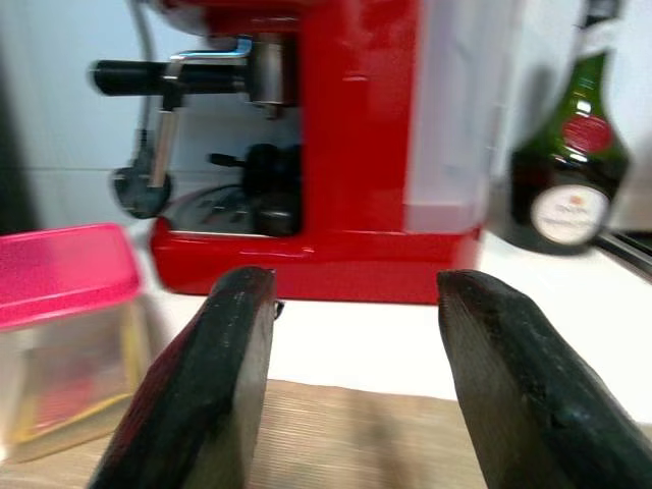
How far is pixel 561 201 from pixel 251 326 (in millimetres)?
372

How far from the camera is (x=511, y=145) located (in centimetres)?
45.0

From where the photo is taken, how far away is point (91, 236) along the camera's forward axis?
21.2cm

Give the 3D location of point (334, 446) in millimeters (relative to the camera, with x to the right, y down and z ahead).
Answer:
(4, 84, 165)

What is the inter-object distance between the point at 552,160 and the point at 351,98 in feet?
0.717

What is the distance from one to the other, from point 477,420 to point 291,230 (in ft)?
0.748

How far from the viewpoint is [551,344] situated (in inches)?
2.53

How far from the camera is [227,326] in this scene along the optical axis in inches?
2.70

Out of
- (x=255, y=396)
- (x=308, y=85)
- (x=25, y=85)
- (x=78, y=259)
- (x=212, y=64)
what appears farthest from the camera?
(x=25, y=85)

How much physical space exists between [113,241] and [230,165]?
0.264 meters

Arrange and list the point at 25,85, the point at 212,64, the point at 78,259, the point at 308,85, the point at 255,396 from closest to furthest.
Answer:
the point at 255,396
the point at 78,259
the point at 308,85
the point at 212,64
the point at 25,85

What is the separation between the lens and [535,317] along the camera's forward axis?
70mm

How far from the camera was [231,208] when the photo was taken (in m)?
0.372

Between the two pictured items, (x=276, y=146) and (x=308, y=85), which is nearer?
(x=308, y=85)

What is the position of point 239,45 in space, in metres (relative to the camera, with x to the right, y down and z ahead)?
(-0.058, -0.132, 0.280)

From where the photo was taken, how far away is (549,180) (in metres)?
0.365

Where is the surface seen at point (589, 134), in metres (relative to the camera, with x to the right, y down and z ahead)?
(0.229, -0.090, 0.352)

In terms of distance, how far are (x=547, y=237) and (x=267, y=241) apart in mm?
263

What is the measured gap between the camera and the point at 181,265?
0.294m

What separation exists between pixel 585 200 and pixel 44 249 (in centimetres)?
40.1

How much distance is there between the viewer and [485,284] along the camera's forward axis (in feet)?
0.273

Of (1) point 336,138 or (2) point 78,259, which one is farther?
(1) point 336,138

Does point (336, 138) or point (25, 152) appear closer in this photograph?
point (336, 138)
